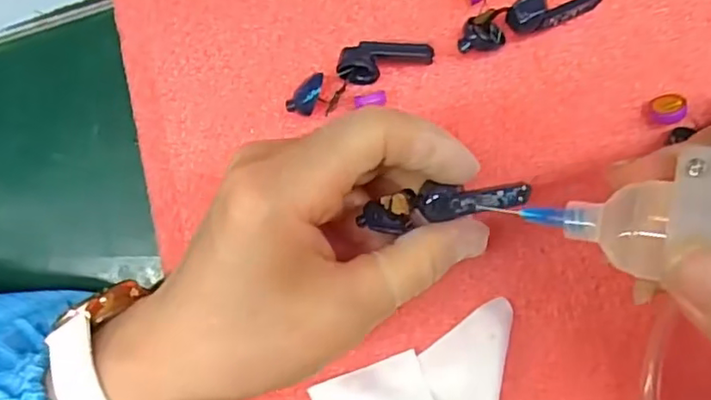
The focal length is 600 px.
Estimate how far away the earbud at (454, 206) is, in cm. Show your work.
Opposite edges: (356, 223), (524, 182)
Physical size ≈ 5.7 cm
Size in the image = √((524 - 356)² + (223 - 182)²) = 173 px
Distance = focal length × physical size / size in the image = 600 × 5.7 / 173 = 19.8 cm
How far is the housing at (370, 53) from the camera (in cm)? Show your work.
Opposite edges: (337, 62), (432, 62)
Physical size ≈ 3.5 cm
Size in the image = 432 - 337 = 95 px
Distance = focal length × physical size / size in the image = 600 × 3.5 / 95 = 22.1 cm
